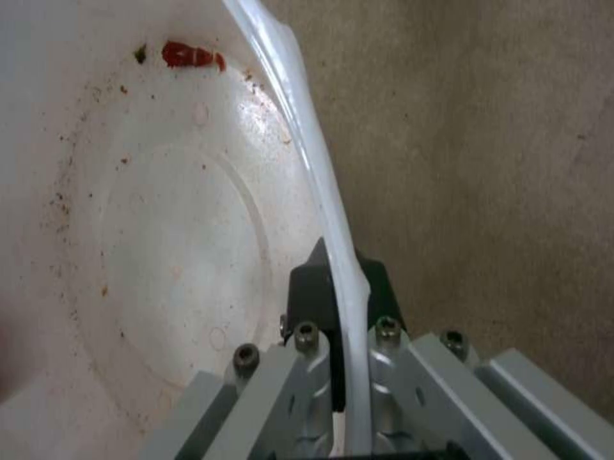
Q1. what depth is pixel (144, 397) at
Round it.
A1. Estimated at 21 cm.

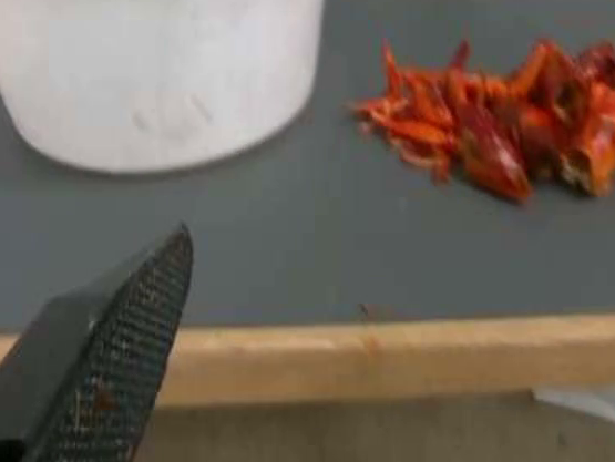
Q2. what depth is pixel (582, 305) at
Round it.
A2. Estimated at 23 cm.

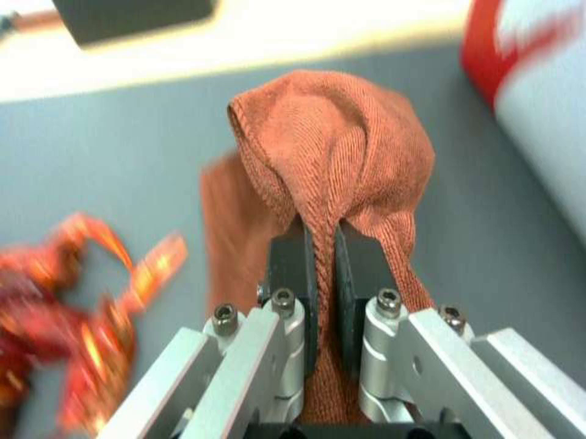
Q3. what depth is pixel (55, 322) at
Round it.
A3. Estimated at 17 cm.

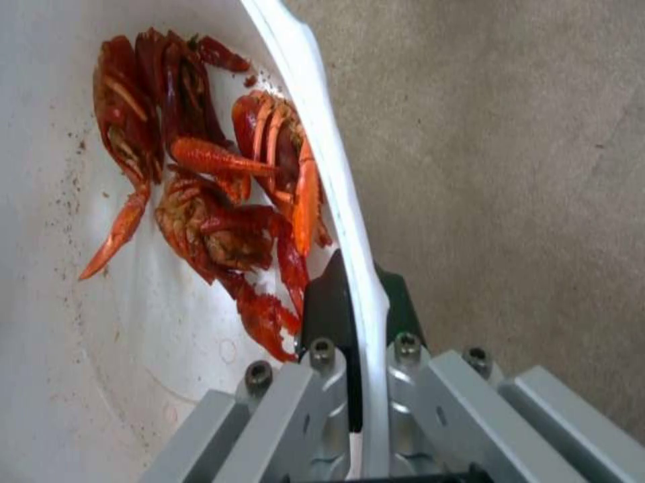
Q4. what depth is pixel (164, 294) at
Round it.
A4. Estimated at 21 cm.

